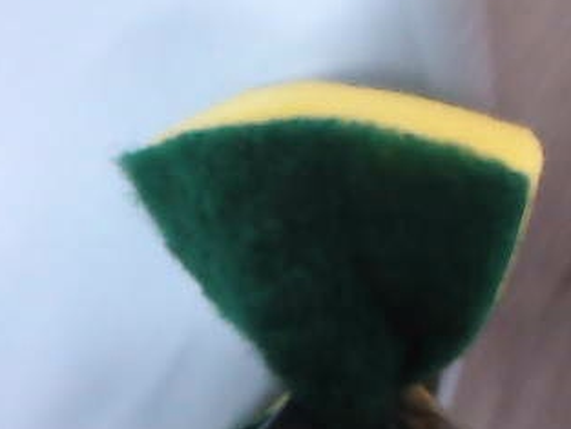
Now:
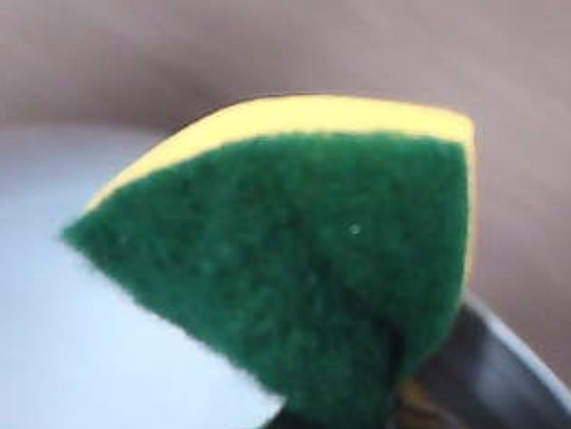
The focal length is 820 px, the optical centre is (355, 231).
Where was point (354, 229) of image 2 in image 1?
moved
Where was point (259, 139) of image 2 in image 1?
moved
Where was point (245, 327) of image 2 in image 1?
moved
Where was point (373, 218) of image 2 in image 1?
moved
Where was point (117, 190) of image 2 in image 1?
moved
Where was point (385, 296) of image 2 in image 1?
moved
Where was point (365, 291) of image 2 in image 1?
moved
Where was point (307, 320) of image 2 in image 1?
moved
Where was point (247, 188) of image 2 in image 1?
moved
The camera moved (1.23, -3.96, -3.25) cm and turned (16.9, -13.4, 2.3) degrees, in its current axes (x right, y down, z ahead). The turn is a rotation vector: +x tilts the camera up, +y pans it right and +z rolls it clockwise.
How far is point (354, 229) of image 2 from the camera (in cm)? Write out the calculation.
Match in image 1: it moved, so can't triangulate
Depth ≈ 11.1 cm
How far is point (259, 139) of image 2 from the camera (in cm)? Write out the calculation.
Match in image 1: it moved, so can't triangulate
Depth ≈ 10.8 cm
